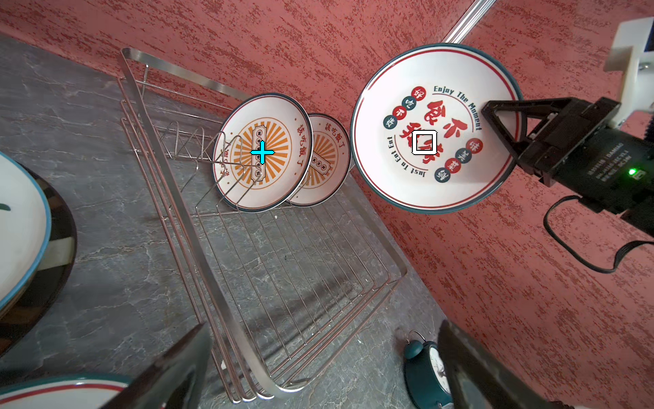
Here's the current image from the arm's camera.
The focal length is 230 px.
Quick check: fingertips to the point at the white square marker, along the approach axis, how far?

23.7 cm

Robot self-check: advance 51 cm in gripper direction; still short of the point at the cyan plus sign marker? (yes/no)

no

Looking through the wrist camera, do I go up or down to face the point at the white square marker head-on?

up

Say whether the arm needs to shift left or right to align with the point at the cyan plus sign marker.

left

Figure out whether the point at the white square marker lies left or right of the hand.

right

